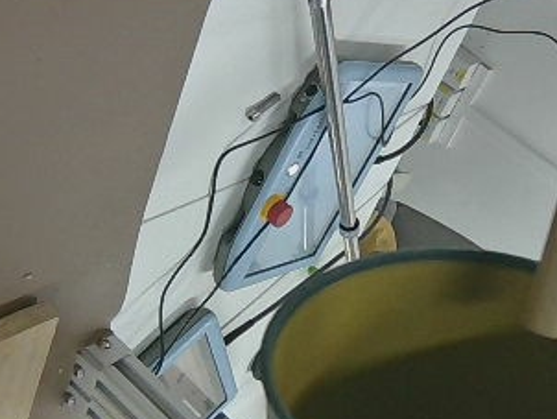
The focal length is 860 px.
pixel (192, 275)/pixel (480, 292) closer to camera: pixel (480, 292)
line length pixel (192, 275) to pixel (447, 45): 46 cm
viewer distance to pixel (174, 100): 52 cm
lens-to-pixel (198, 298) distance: 101 cm
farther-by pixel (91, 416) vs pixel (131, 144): 12 cm
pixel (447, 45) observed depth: 112 cm
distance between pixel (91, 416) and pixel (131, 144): 23 cm
